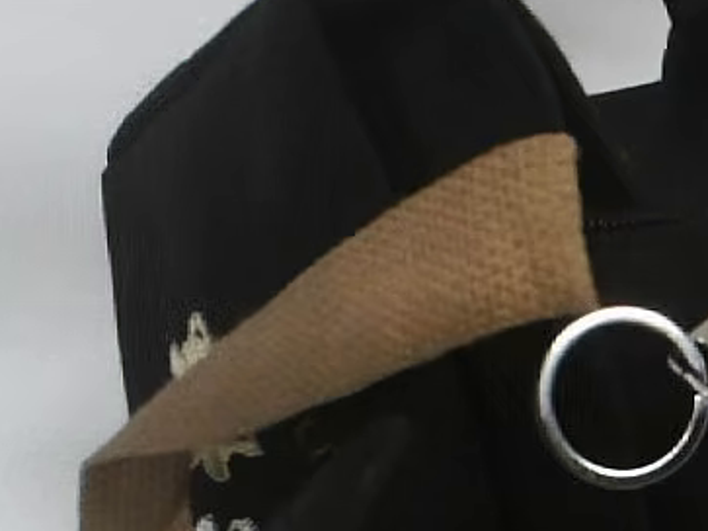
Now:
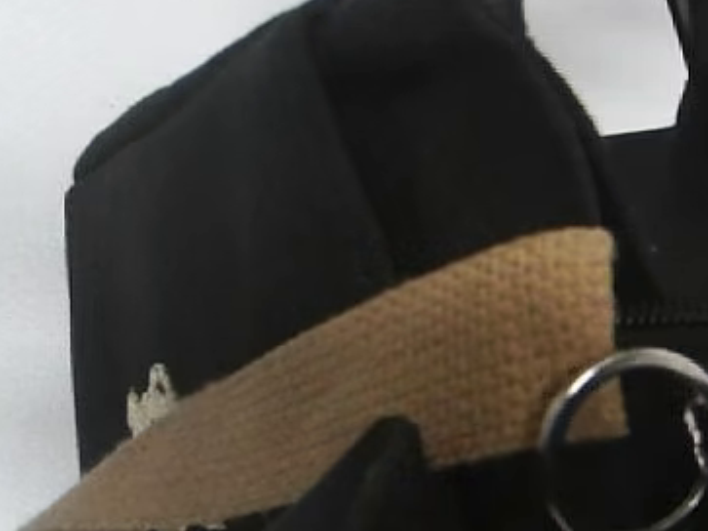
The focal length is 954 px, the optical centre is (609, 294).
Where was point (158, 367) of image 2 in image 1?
[196, 316]
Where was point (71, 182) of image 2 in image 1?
[105, 163]
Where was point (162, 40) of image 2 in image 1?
[183, 29]
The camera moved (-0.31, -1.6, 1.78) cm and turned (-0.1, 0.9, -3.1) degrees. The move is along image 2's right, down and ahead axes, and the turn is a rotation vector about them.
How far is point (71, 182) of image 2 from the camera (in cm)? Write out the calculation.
In image 1: (105, 163)
Lens distortion: small
Without the rotation = (105, 163) rotated by (0.1, -0.9, 3.1) degrees = (94, 132)
Parallax in y = 132 - 182 = -50 px
Pixels from centre = 132 - 294 = -162 px
Depth = (focal length * move down - pixels from centre * move ahead) / parallax = (954 * (-1.6) - (-162) * 1.78) / (-50) = (-1526.4 - (-288.36)) / (-50) = -1238.04 / (-50) = 24.8 cm
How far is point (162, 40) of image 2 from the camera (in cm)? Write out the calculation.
In image 1: (183, 29)
Lens distortion: small
Without the rotation = (183, 29) rotated by (0.1, -0.9, 3.1) degrees = (180, 2)
Parallax in y = 2 - 40 = -38 px
Pixels from centre = 2 - 294 = -292 px
Depth = (focal length * move down - pixels from centre * move ahead) / parallax = (954 * (-1.6) - (-292) * 1.78) / (-38) = (-1526.4 - (-519.76)) / (-38) = -1006.64 / (-38) = 26.5 cm
